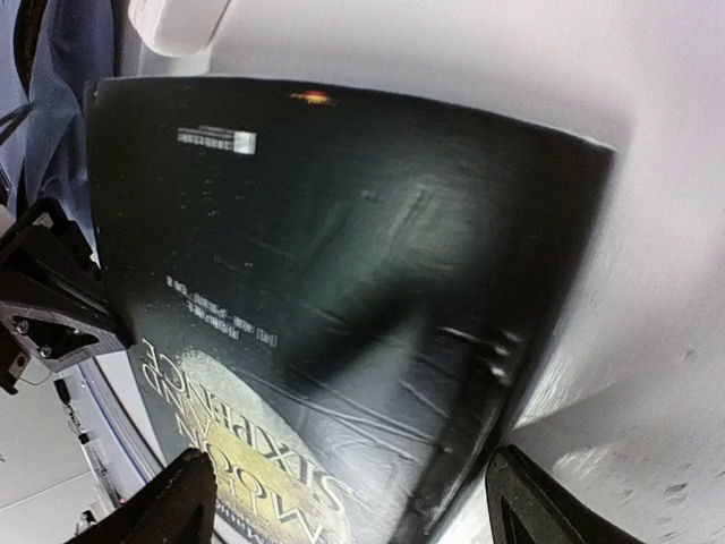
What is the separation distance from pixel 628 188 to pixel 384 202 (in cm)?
4.9

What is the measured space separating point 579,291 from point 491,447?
41mm

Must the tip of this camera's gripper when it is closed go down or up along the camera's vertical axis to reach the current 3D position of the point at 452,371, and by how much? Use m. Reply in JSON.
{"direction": "up", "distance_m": 0.031}

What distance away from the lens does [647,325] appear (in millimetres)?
64

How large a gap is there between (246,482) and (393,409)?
8.7cm

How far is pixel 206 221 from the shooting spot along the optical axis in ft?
0.32

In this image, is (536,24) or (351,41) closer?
(536,24)

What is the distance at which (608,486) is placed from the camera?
7.4 cm

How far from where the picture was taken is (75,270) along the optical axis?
0.481 ft

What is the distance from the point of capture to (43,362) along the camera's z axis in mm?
158

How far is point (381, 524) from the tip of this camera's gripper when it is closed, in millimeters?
25

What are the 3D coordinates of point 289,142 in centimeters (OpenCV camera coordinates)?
(-1.4, -2.7, 7.8)

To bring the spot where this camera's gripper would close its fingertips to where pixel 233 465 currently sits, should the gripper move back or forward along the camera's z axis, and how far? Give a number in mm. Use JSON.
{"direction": "forward", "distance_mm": 38}

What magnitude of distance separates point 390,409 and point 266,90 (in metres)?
0.07

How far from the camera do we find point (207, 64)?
0.445 ft

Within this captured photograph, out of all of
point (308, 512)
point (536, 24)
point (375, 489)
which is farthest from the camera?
point (308, 512)

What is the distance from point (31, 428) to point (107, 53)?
70.61 inches

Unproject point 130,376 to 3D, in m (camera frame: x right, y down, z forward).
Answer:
(-0.205, 0.095, 0.310)

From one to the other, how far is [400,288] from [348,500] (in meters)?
0.07

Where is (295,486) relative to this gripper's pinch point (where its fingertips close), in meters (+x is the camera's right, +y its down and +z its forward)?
(-0.022, 0.019, 0.020)

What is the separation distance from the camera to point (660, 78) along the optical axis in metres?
0.05

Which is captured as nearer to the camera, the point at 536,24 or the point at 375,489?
the point at 536,24

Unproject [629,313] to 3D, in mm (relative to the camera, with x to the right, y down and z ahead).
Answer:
(57, 8, 67)

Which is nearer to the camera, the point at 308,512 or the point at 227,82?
the point at 227,82

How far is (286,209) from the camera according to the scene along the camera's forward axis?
8.3cm

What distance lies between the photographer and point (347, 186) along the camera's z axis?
0.245ft

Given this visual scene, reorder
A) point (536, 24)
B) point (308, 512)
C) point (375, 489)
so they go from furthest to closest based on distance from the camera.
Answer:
point (308, 512), point (375, 489), point (536, 24)
